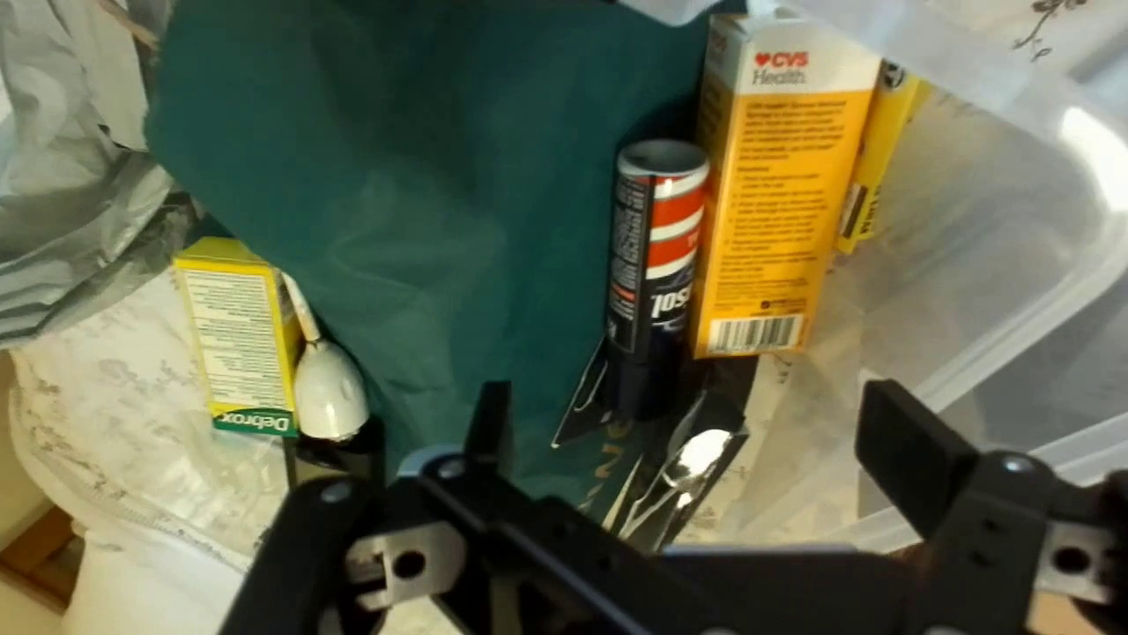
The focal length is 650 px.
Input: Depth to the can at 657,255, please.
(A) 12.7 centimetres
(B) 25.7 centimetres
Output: (B)
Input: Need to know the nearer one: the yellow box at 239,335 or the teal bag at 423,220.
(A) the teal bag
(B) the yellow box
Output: (A)
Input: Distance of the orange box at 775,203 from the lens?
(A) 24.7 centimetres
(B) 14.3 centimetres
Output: (A)
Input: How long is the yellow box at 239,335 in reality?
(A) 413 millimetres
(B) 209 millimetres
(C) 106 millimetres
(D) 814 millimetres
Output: (C)
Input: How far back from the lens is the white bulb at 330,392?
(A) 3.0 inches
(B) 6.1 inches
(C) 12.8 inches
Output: (C)
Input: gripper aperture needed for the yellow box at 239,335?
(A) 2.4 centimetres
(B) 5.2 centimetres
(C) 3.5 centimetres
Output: (B)
